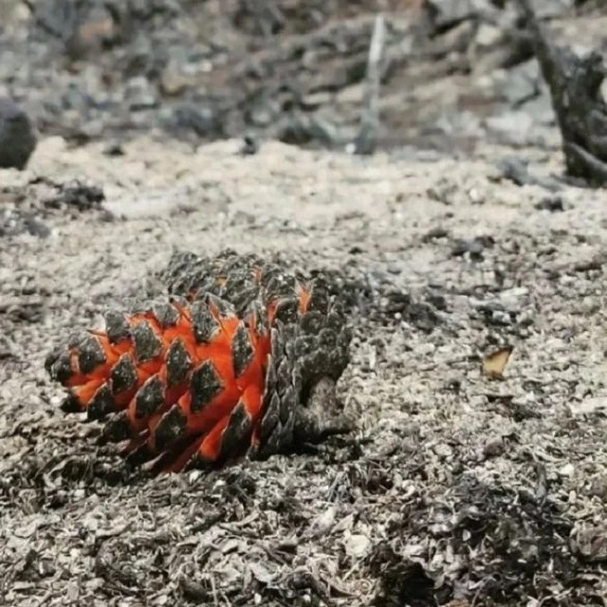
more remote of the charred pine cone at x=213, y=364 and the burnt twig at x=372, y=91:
the burnt twig
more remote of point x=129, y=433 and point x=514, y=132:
point x=514, y=132
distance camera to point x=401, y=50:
51.6 inches
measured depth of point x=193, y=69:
52.4 inches
